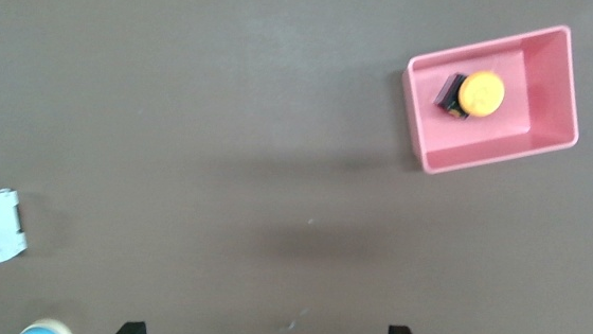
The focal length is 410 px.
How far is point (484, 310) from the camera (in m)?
0.491
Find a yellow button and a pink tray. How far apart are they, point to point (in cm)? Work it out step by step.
Yellow button: at (482, 89), depth ≈ 36.2 cm
Pink tray: at (534, 121), depth ≈ 43.7 cm
Difference across the image ≈ 9.1 cm
Depth difference = 43.7 - 36.2 = 7.5 cm
Straight-line distance = sqrt(difference across the image^2 + depth difference^2) = sqrt(9.1^2 + 7.5^2) = 11.8 cm
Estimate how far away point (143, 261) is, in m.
0.495
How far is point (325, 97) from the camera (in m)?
0.449
